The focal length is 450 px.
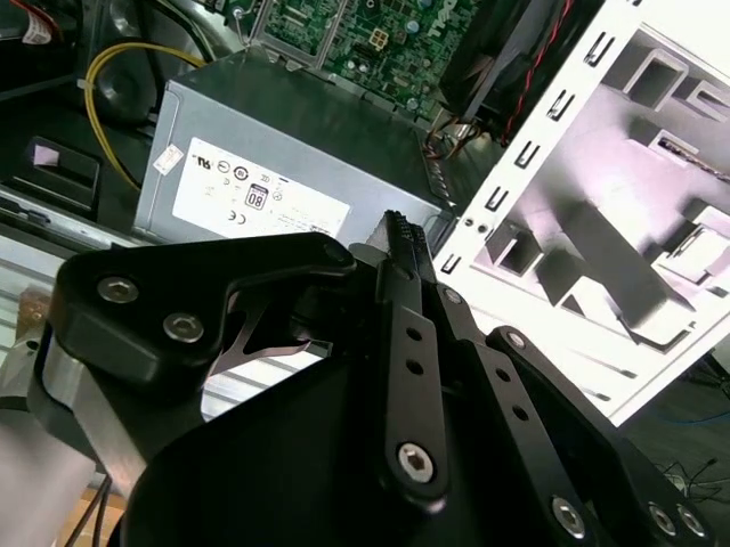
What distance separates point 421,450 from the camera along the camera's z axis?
6.6cm

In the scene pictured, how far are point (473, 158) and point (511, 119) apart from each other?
81 millimetres

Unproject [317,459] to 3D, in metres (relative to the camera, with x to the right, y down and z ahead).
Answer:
(-0.007, 0.028, 0.067)

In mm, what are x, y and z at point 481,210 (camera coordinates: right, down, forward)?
(52, -27, 198)

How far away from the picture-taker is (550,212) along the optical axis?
37.8 cm

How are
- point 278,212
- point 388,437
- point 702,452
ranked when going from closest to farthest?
point 388,437 → point 278,212 → point 702,452

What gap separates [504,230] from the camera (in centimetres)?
36.6

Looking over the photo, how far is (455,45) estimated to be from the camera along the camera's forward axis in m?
0.30

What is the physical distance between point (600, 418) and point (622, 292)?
0.22 meters

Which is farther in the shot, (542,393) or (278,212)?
(278,212)

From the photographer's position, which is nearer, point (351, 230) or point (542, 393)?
point (542, 393)

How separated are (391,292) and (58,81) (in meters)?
0.32

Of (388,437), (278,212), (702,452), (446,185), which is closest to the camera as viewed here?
(388,437)

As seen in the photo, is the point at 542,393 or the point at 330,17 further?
the point at 330,17

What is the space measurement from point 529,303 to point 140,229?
0.35 metres

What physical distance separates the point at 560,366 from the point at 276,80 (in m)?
0.40

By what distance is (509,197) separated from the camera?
0.638ft

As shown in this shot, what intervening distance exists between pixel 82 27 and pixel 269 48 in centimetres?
13.5

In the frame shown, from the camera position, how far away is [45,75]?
28.9cm

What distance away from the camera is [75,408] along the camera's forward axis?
78 millimetres

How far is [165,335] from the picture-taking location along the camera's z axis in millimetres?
72

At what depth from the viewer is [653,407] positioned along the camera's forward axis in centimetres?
168.7

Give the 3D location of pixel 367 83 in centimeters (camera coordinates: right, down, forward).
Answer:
(0.3, -13.2, 31.8)
